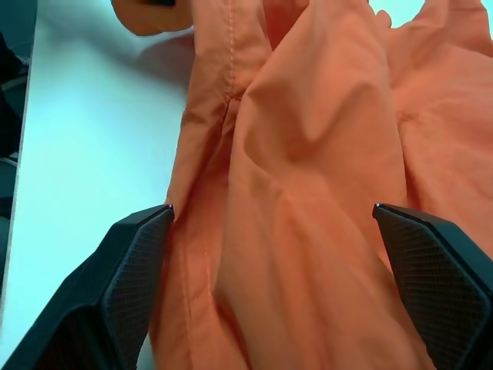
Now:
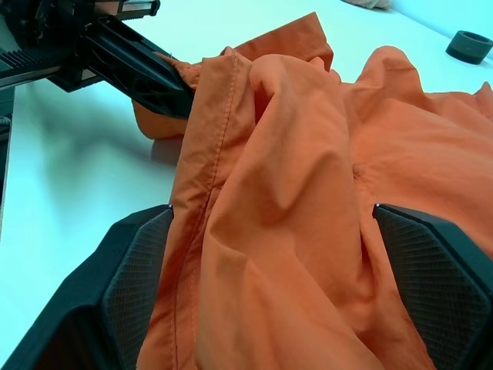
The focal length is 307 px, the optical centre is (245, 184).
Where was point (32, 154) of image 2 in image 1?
[63, 69]
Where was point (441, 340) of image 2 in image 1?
on the gripper
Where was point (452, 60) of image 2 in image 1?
out of view
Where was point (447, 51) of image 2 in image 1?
out of view
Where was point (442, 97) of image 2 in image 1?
out of view
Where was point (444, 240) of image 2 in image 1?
on the gripper
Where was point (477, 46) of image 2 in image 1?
out of view
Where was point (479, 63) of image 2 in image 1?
out of view
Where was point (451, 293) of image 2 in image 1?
on the gripper
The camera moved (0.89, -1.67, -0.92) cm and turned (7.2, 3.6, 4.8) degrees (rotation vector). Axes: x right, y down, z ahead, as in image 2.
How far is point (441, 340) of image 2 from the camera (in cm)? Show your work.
In image 1: it moves with the camera, so can't triangulate
Estimated depth ≈ 7.0 cm
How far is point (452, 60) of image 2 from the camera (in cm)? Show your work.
In image 1: out of view, so can't triangulate
Estimated depth ≈ 49.5 cm
